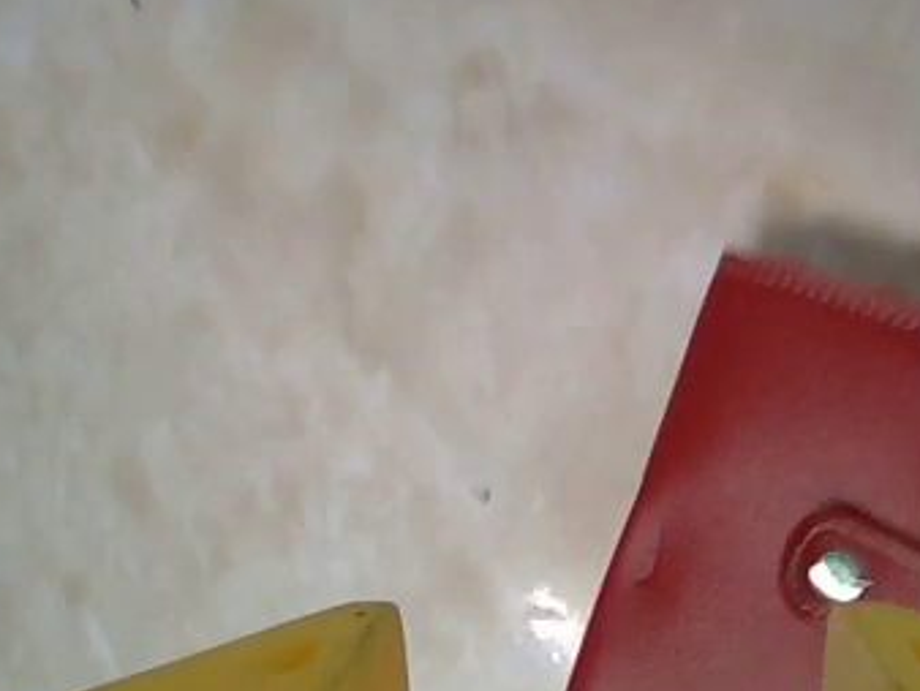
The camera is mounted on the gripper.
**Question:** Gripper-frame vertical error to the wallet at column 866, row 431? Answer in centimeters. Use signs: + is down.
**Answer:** 4.6

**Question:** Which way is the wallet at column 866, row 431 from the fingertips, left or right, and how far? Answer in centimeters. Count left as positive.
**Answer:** -4.8

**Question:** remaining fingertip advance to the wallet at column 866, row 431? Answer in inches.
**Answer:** 3.9

